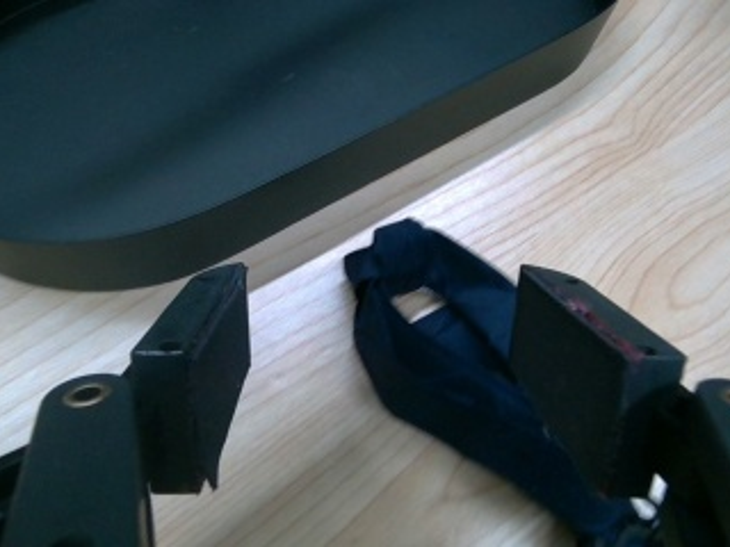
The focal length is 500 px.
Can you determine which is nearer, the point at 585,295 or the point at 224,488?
the point at 585,295

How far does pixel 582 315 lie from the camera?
80 millimetres

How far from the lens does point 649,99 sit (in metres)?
0.207

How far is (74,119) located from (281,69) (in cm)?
8.0

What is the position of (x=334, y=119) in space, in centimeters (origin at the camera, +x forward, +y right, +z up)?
(18.5, -1.2, 5.8)

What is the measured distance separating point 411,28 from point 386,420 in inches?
6.44

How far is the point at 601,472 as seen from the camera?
0.075 metres

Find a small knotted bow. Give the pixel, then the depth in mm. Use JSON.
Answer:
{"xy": [455, 352], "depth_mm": 130}

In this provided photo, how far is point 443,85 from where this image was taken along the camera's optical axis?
0.649 ft

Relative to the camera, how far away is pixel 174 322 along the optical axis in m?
0.077

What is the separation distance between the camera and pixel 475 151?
7.32 inches

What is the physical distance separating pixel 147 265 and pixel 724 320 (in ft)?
0.585

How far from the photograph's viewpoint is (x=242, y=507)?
12.4 cm

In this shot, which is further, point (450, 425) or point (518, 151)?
point (518, 151)

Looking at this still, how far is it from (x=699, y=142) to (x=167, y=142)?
0.201 meters

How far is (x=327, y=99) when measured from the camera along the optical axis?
0.189 meters

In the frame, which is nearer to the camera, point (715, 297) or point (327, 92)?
point (715, 297)

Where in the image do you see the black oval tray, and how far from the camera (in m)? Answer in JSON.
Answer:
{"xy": [226, 149], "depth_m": 0.174}

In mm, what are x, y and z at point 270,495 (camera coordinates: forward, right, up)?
(126, -24, -57)
